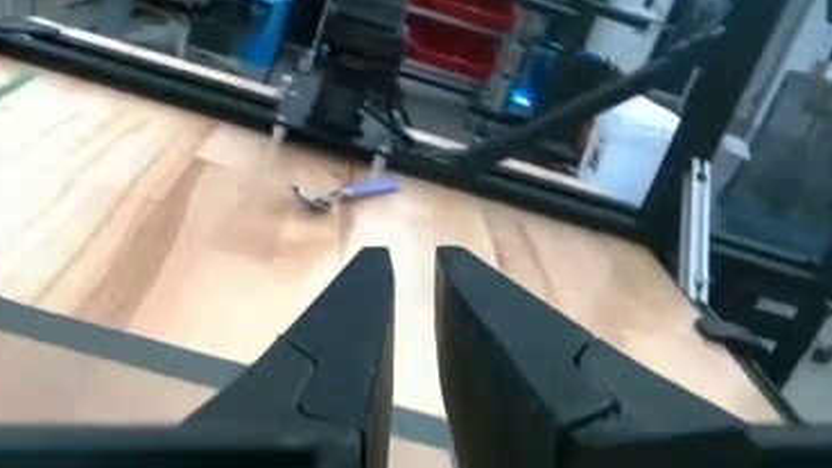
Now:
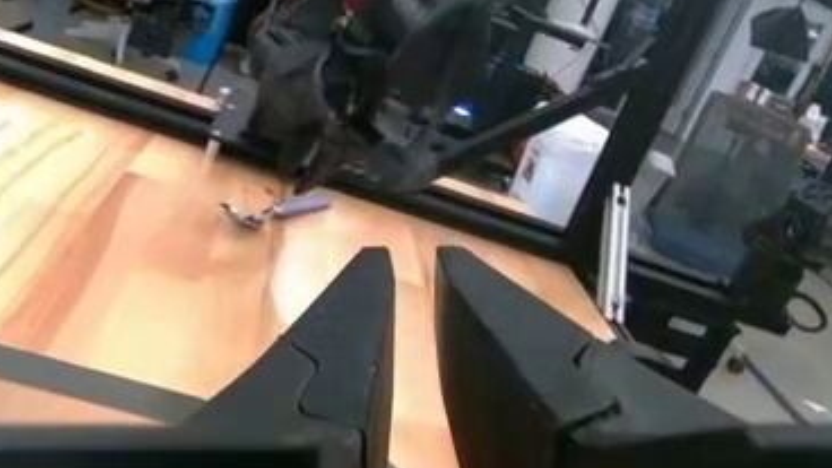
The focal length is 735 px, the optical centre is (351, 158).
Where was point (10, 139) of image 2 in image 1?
[82, 128]
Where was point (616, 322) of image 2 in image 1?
[700, 302]
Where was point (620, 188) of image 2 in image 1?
[700, 164]
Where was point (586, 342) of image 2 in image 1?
on the gripper
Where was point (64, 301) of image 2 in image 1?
[141, 281]
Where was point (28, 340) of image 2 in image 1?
[108, 316]
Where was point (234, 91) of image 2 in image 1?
[296, 79]
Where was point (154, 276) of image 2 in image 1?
[228, 257]
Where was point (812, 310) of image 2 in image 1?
out of view
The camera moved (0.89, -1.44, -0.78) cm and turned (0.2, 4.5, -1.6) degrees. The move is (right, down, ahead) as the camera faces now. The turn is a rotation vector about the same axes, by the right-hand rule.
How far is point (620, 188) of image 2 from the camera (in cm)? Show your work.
In image 1: (700, 164)
Lens distortion: small
With the camera's turn undone = (700, 164) rotated by (-0.2, -4.5, 1.6) degrees = (631, 175)
Disparity in y = 175 − 188 = -13 px
Pixels from centre = 175 − 158 = 17 px
Depth = (focal length × move down − pixels from centre × move ahead) / disparity = (735 × (-1.44) − 17 × (-0.78)) / (-13) = (-1058.4 − (-13.26)) / (-13) = -1045.14 / (-13) = 80.4 cm
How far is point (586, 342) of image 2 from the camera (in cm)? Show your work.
In image 1: it moves with the camera, so can't triangulate
Depth ≈ 7.4 cm
